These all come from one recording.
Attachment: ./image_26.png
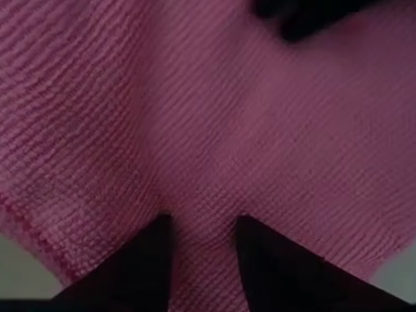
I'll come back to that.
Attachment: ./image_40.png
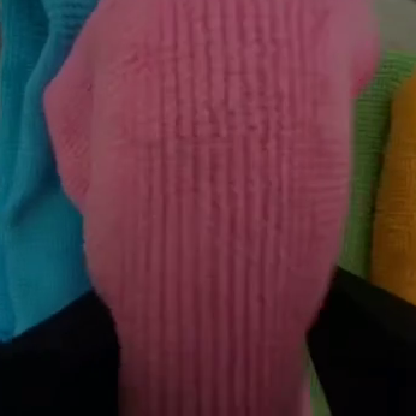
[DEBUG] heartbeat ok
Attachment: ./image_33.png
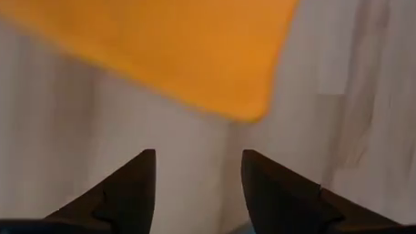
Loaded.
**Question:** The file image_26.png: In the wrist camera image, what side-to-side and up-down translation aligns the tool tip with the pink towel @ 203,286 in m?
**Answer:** 0.002 m to the left, 0.013 m down

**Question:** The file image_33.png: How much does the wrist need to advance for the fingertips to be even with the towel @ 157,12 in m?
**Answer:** Roughly 0.125 m

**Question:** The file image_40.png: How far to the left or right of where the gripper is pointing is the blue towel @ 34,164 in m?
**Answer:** 0.055 m to the left

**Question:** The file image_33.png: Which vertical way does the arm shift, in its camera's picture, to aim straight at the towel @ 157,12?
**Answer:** Up

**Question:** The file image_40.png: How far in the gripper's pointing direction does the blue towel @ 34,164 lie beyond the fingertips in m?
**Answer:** Roughly 0.007 m

